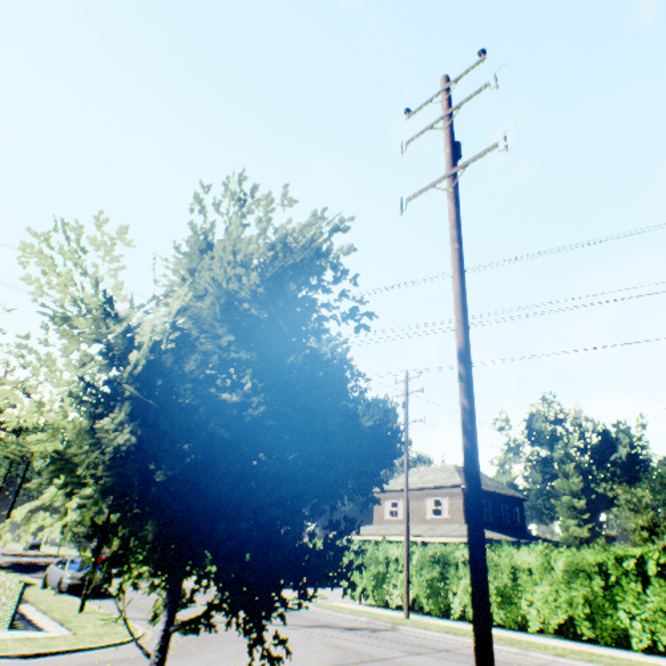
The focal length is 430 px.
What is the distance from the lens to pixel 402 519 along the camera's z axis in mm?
38183

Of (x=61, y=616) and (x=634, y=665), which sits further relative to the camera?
(x=61, y=616)

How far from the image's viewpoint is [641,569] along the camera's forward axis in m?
14.2

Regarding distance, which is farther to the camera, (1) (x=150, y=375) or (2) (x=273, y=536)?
(2) (x=273, y=536)

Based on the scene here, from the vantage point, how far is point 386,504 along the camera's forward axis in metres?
40.1

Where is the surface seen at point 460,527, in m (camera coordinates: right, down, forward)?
(9.98, 15.14, 32.43)

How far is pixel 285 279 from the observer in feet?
16.3

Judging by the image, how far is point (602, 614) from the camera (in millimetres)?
14668

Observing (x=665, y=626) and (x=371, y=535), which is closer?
(x=665, y=626)

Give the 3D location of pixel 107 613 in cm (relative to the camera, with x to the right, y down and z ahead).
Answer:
(-862, 1082, 1706)

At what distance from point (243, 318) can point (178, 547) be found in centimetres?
243

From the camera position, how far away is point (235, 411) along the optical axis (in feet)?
16.3

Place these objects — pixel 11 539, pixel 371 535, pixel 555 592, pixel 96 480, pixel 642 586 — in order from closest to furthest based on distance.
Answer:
pixel 11 539 < pixel 96 480 < pixel 642 586 < pixel 555 592 < pixel 371 535

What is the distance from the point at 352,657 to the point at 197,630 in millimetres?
10728

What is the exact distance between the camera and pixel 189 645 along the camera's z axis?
12735mm

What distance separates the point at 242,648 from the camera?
1266 centimetres

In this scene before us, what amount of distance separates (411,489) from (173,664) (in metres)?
30.0

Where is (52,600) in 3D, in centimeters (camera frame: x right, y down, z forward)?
(-1240, 1193, 1993)

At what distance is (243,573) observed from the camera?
4.12 metres

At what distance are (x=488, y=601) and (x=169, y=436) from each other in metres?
4.04

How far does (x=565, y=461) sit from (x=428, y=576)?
210 ft

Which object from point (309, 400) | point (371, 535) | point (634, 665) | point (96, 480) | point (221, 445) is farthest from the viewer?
point (371, 535)

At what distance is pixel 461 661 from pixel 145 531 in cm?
1276
